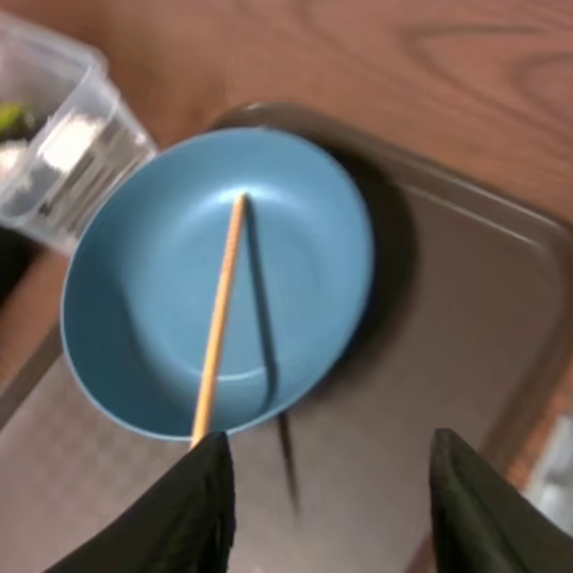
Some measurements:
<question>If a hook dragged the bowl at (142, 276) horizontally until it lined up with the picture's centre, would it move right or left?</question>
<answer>right</answer>
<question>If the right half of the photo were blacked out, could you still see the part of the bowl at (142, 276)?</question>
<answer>yes</answer>
